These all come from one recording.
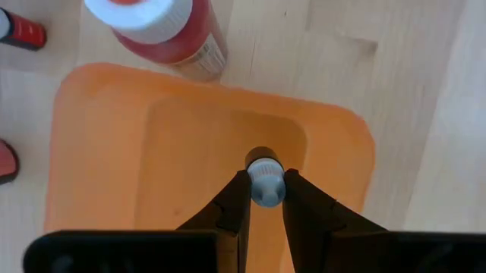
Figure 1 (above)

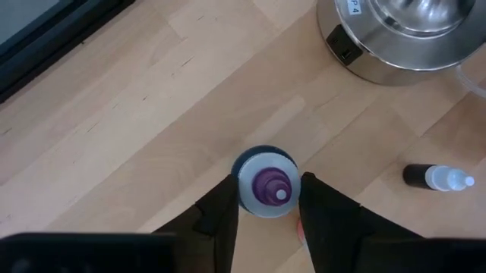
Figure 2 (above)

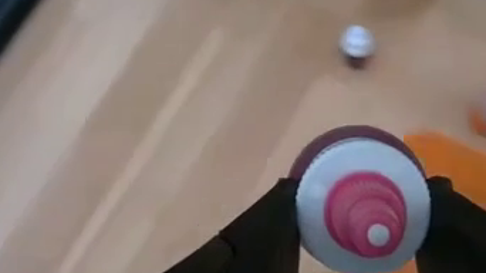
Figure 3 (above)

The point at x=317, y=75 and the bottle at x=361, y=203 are 27.0 cm apart.
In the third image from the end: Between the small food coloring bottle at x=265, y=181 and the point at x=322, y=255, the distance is 3.8 cm.
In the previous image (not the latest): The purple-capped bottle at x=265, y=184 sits 9.3 cm from the camera.
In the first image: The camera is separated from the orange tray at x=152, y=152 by 16.4 cm.
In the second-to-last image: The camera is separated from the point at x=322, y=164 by 20.4 cm.
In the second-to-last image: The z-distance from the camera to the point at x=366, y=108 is 20.8 cm.
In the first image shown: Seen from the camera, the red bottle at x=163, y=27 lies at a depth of 7.0 cm.
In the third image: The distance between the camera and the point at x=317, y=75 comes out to 34.5 cm.
